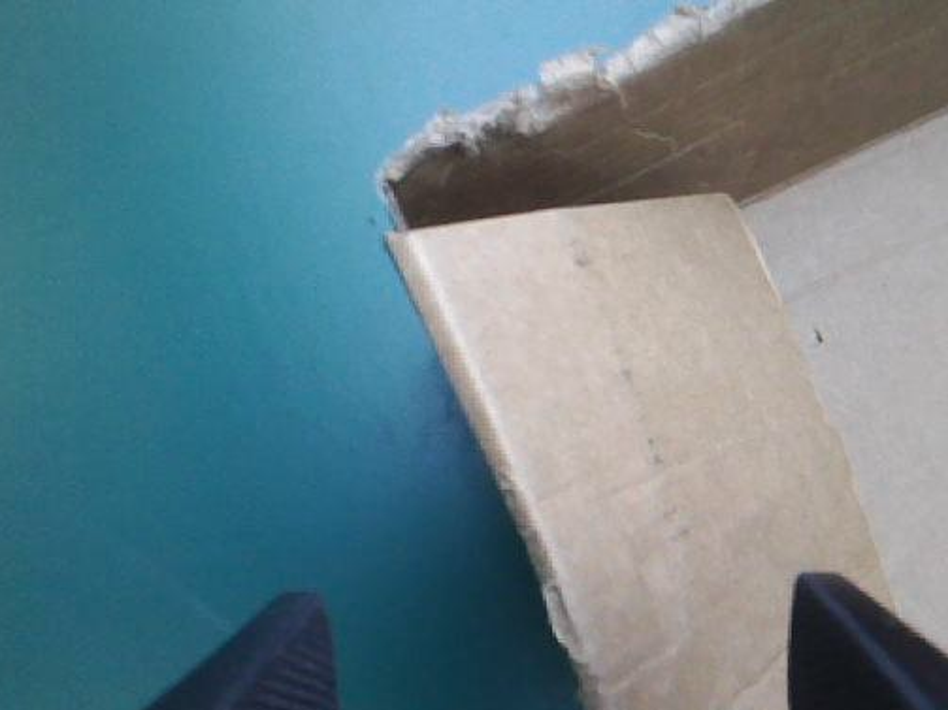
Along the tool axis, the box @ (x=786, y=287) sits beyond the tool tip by 0.13 m.
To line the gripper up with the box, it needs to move 0.06 m right.
